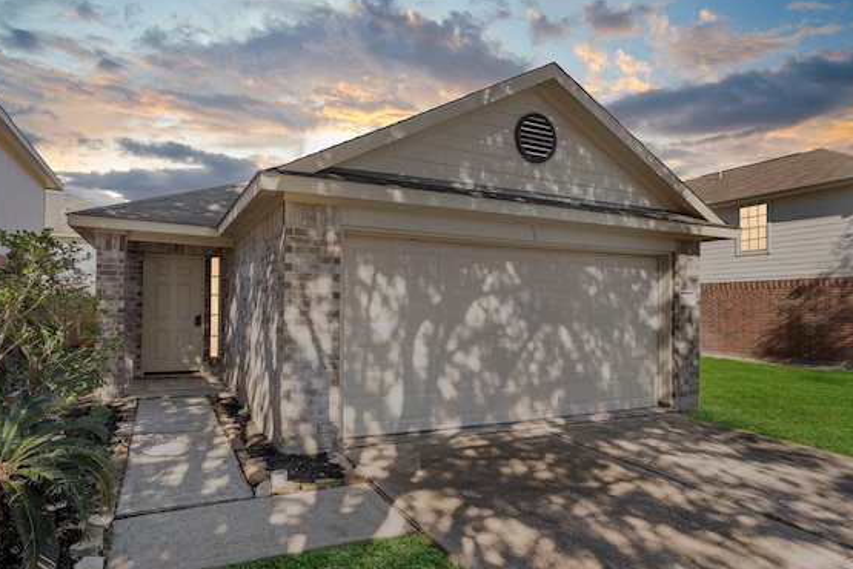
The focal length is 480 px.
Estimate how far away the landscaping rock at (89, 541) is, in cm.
325.8
